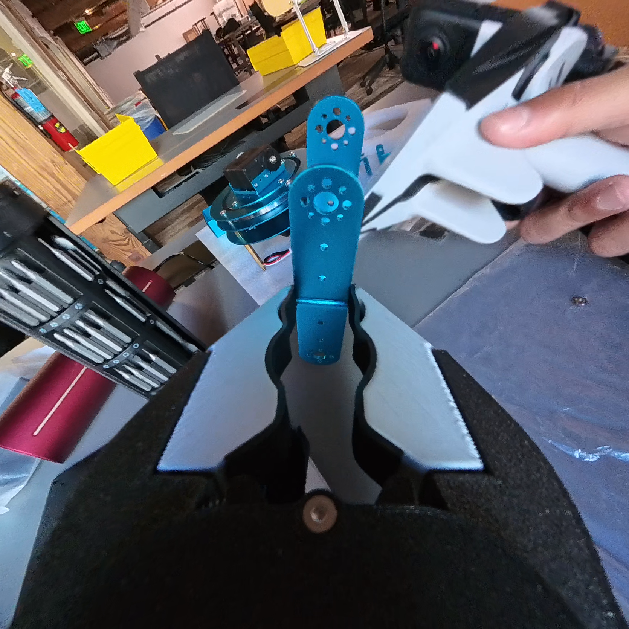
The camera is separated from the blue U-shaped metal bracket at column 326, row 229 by 0.108 metres.
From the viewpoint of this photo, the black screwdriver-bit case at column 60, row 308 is 0.155 metres away.
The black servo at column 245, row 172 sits 0.274 metres from the camera.
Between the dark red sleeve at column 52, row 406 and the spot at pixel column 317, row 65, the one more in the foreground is the dark red sleeve at column 52, row 406.
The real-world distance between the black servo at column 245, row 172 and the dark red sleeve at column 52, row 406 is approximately 0.259 metres.
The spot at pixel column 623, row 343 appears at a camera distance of 0.155 metres.
